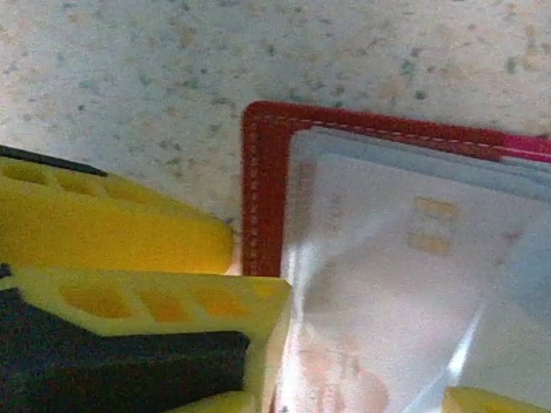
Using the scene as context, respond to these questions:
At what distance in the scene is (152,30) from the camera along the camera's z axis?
143 mm

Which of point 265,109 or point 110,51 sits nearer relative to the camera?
point 265,109

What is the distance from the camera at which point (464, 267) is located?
10.6 cm

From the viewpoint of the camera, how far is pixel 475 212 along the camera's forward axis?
0.337ft

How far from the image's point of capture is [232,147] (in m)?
0.140

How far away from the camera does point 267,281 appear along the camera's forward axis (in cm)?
11.7

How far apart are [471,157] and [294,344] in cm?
6.3

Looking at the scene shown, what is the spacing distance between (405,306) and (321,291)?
20 mm

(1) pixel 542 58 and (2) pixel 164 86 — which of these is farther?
(2) pixel 164 86

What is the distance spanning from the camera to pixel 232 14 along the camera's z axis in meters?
0.129

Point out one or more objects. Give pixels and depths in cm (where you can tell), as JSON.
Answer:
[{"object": "loose clear sleeve", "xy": [535, 344]}, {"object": "card", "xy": [361, 276], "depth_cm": 11.9}]

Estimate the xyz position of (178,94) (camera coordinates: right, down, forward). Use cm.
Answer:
(-2.5, -2.9, 14.4)

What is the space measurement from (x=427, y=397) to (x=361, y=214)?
0.142 ft

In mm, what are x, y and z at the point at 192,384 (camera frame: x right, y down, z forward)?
(-12, 27, 82)

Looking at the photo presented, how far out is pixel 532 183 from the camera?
0.325 ft

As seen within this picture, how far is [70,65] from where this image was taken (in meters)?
0.160

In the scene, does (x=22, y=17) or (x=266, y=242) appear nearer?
(x=266, y=242)

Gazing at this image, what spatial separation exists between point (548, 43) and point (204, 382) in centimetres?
8.6
